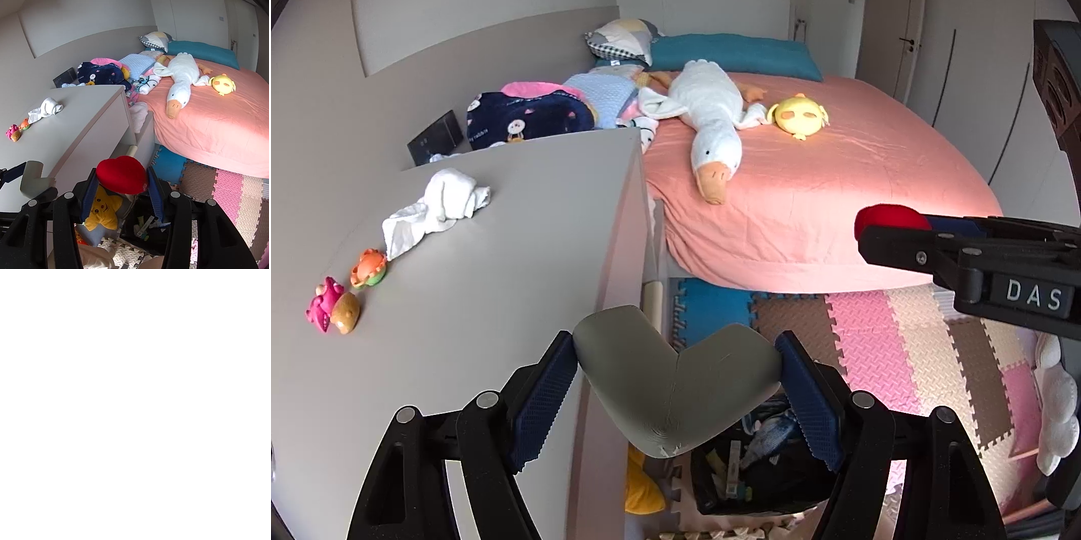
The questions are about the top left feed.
Camera-wise, the point at (138, 105) or the point at (107, 157), which is closer?
the point at (107, 157)
please estimate depth for the point at (205, 54)
1247 millimetres
Say whether the point at (30, 130) sits closer to the lens than the yellow star plush at pixel (104, 209) does.
yes
Estimate the camera's range to the point at (161, 96).
793 millimetres
From the yellow star plush at pixel (104, 209), how far is the point at (205, 54)?
2003 millimetres
Find the real distance, not the image one, between the point at (30, 130) and the point at (138, 105).
588 millimetres
How far does the point at (161, 115) lie from the point of view of this shot?
761 millimetres
